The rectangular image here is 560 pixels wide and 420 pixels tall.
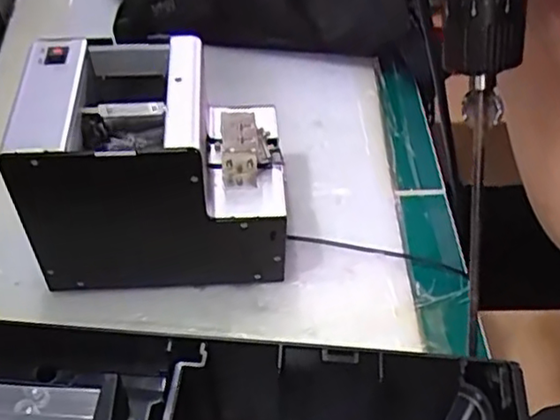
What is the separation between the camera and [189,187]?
0.427 metres

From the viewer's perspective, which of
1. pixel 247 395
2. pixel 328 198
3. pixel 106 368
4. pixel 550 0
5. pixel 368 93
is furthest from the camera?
pixel 368 93

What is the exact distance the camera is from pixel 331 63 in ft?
2.277

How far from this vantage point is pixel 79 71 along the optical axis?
450 mm

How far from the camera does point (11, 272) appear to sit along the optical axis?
51.0 centimetres

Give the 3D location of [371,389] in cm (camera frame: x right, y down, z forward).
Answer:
(5.6, 11.0, 39.5)

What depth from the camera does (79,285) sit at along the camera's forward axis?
49.2 centimetres

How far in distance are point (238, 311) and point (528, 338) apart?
19.90 inches

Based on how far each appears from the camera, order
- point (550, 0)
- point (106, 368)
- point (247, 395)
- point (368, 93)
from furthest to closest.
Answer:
point (368, 93) → point (247, 395) → point (106, 368) → point (550, 0)

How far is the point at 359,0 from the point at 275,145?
0.234 meters

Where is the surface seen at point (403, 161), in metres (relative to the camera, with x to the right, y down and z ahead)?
(0.116, -0.045, 0.623)

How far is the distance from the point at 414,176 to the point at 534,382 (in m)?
0.395

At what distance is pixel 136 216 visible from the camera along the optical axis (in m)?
0.450

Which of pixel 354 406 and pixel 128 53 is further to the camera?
pixel 128 53

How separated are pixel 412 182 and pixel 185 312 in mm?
245

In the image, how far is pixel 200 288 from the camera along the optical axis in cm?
50.3

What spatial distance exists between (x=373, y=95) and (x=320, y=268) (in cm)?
22.9

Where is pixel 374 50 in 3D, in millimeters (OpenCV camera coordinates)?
(95, -161, 675)

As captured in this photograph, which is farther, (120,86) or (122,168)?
(120,86)

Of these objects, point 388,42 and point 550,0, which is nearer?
point 550,0

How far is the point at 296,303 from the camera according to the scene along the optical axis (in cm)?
49.1

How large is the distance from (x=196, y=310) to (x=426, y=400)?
0.604ft

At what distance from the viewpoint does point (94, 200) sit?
0.435m
